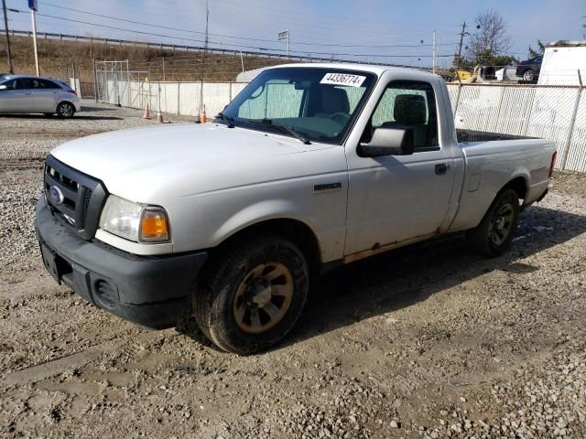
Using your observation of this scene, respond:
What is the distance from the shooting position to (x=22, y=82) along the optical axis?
1844 centimetres

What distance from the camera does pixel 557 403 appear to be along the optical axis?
3.04 m

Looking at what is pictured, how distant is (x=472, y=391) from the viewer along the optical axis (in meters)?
3.13

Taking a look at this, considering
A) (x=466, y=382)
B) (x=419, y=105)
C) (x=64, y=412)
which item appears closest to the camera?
(x=64, y=412)

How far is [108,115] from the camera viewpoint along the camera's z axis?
2250 centimetres

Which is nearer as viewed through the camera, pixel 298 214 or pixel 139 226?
pixel 139 226

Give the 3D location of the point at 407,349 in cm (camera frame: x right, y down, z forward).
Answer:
(83, 94, 359)

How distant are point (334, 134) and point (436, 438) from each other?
6.89 feet

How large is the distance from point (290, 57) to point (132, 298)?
37136 mm

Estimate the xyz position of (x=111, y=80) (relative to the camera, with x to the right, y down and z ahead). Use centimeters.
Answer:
(-1213, -932, 3319)

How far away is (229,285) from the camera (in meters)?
3.07

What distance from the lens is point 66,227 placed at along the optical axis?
322 centimetres

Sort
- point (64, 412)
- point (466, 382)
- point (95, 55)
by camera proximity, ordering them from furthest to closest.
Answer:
1. point (95, 55)
2. point (466, 382)
3. point (64, 412)

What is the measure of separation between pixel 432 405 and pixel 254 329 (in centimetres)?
121

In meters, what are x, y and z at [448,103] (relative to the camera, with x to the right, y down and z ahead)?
(1.40, -1.04, 4.47)

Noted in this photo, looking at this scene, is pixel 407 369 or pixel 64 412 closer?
pixel 64 412

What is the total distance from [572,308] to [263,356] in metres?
2.89

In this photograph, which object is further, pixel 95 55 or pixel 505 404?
pixel 95 55

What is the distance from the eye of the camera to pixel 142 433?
260 cm

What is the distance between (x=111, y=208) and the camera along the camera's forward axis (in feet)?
9.39

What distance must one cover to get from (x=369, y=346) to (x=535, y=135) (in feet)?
35.3

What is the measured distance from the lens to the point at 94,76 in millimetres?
33625

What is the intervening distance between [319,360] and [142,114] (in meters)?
23.6
